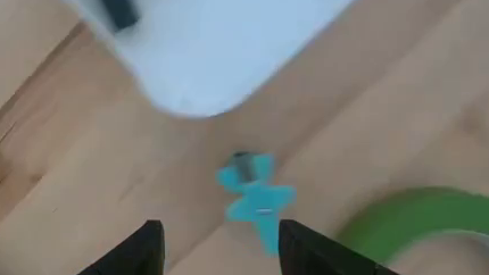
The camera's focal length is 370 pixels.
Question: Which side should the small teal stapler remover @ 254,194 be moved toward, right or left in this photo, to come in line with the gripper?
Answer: Left.

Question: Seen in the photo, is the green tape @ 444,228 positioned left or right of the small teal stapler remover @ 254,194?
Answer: Right.

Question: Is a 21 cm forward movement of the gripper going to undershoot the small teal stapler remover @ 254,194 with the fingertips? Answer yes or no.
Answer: No.

